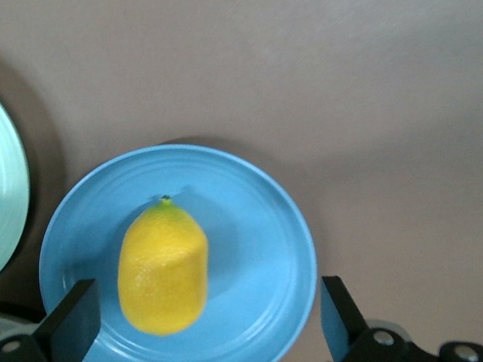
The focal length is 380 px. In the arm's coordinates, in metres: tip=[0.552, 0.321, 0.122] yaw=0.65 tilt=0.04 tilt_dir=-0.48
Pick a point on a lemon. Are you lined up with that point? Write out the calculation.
Lemon: pixel (163, 258)
Spot straight below the gripper: (217, 204)
Gap right in the picture ≈ -0.032 m
Gap up in the picture ≈ -0.019 m
Picture right, in the arm's axes = (cos(yaw), sin(yaw)) = (cos(0.65), sin(0.65)) = (0.796, 0.605)
Picture up, in the arm's axes = (-sin(yaw), cos(yaw)) = (-0.605, 0.796)
Move = gap right · picture right + gap up · picture up = -0.032 · (0.796, 0.605) + (-0.019) · (-0.605, 0.796) = (-0.014, -0.034) m
Target = tip + move = (0.552, 0.321) + (-0.014, -0.034) = (0.538, 0.287) m
Length of the move = √((-0.014)² + (-0.034)²) = 0.037 m
Lined up (within 0.02 m)? 0.037 ≥ 0.02, so no
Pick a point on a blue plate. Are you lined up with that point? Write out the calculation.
Blue plate: pixel (263, 256)
Spot straight below the gripper: (217, 204)
Gap right in the picture ≈ 0.034 m
Gap up in the picture ≈ -0.042 m
Picture right, in the arm's axes = (cos(yaw), sin(yaw)) = (cos(0.65), sin(0.65)) = (0.796, 0.605)
Picture up, in the arm's axes = (-sin(yaw), cos(yaw)) = (-0.605, 0.796)
Move = gap right · picture right + gap up · picture up = 0.034 · (0.796, 0.605) + (-0.042) · (-0.605, 0.796) = (0.052, -0.013) m
Target = tip + move = (0.552, 0.321) + (0.052, -0.013) = (0.604, 0.308) m
Length of the move = √(0.052² + (-0.013)²) = 0.054 m
Lined up (within 0.02 m)? 0.054 ≥ 0.02, so no
